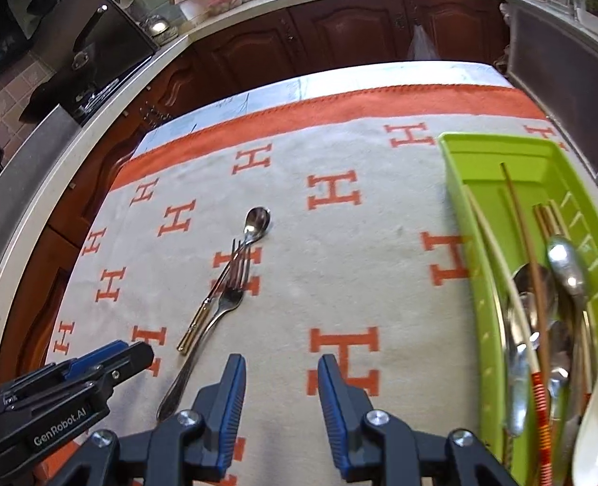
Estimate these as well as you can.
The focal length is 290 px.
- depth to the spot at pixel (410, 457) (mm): 55
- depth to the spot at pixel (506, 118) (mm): 257
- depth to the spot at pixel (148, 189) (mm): 370
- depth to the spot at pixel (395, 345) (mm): 168
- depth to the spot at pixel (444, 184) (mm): 227
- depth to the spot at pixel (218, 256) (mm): 253
